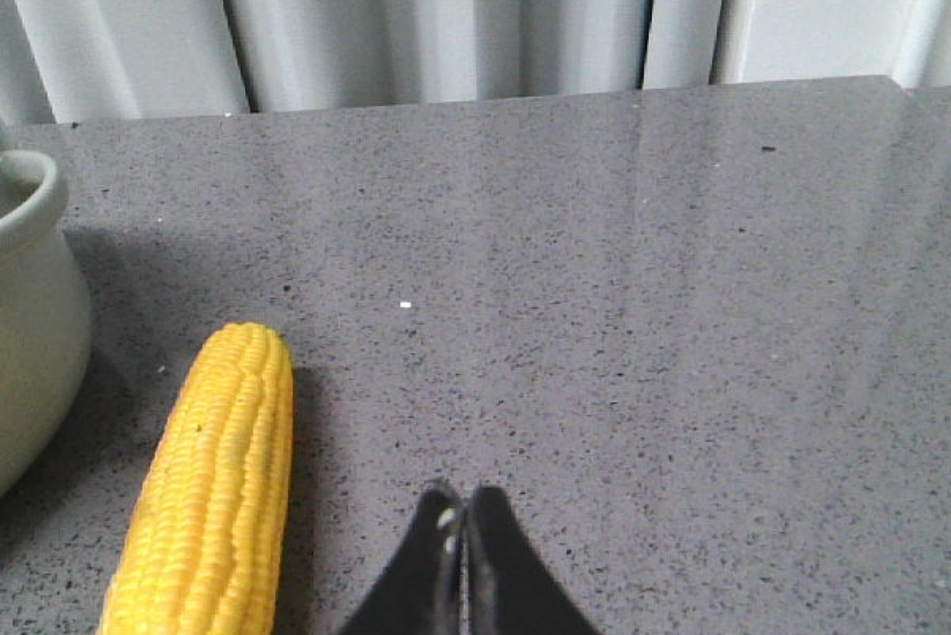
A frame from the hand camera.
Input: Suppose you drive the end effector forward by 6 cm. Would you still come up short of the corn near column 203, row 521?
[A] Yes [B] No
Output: A
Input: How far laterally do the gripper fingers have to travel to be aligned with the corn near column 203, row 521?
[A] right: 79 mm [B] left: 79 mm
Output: B
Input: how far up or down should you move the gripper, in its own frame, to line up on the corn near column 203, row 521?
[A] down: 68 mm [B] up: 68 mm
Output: A
